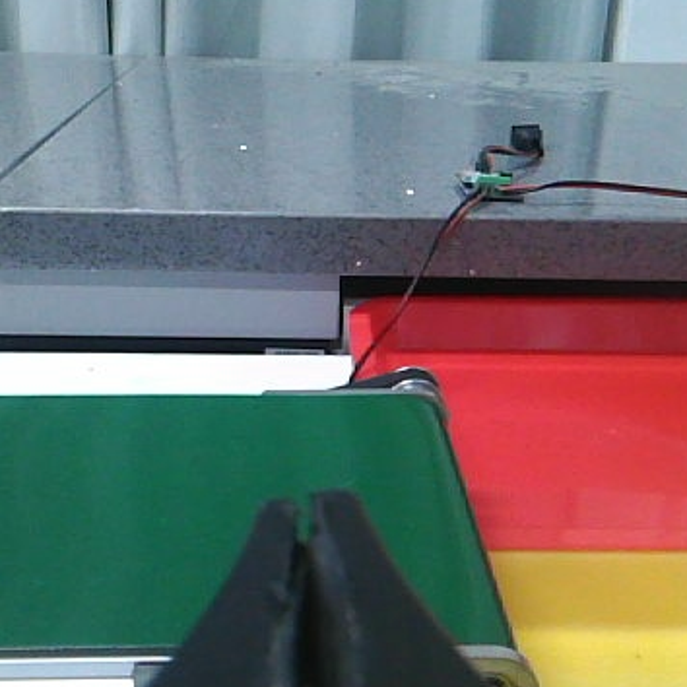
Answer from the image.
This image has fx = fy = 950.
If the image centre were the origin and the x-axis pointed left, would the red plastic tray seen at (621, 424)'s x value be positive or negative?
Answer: negative
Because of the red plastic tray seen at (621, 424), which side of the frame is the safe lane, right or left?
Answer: left
